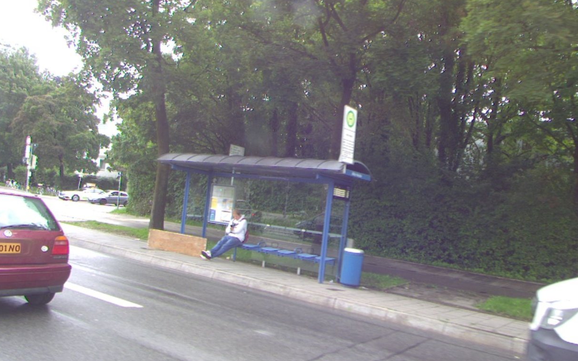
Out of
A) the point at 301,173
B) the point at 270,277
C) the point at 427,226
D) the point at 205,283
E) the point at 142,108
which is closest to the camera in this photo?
the point at 205,283

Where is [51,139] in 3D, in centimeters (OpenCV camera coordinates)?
(-2587, -417, 5441)

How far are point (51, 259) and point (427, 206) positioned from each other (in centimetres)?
1357

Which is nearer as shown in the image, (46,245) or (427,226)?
(46,245)

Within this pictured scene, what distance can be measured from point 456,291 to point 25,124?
54.9 metres

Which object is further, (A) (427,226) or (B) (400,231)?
(B) (400,231)

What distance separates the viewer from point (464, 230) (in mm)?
15750

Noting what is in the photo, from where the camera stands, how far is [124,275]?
29.4ft

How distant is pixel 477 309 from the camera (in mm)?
9257

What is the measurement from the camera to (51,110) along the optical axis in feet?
191

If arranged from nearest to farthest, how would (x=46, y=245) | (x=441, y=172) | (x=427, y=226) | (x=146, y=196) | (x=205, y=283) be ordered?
(x=46, y=245) < (x=205, y=283) < (x=427, y=226) < (x=441, y=172) < (x=146, y=196)

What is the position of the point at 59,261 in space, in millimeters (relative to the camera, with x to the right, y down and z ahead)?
(-2562, 895, 5457)

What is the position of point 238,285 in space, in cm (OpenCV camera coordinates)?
(-99, 203, 935)

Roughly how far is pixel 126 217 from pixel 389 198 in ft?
45.5

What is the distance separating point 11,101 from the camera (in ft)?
186

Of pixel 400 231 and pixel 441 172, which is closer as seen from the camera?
pixel 400 231

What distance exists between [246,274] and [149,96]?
11.2m

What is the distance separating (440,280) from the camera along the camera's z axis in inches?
493

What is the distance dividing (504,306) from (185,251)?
26.4 feet

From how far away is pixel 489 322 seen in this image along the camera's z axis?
7.65 meters

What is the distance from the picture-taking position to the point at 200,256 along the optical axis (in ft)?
40.5

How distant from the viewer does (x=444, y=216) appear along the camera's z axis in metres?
16.1

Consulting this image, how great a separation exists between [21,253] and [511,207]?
554 inches
